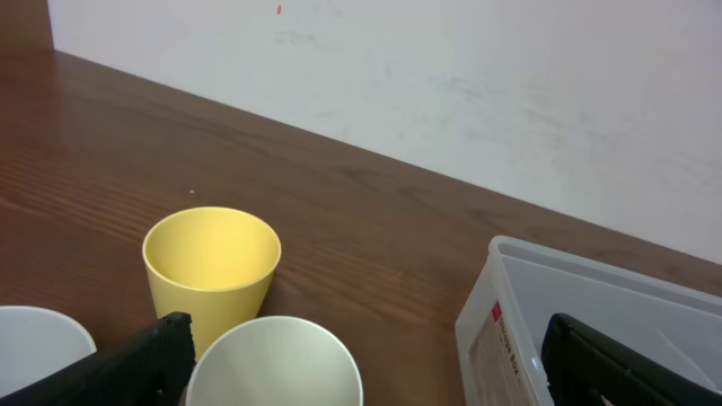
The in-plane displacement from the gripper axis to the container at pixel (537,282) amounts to 14.5 cm right and 12.7 cm down.
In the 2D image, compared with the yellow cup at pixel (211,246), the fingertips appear lower.
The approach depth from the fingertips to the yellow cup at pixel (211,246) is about 15.2 cm.
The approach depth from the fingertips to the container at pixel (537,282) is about 18.7 cm.
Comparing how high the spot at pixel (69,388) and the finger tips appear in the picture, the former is lower.
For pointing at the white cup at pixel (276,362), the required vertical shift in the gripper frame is down.
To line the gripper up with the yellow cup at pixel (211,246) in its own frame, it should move 11.3 cm left and 6.9 cm down.
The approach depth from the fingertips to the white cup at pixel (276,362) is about 7.6 cm.
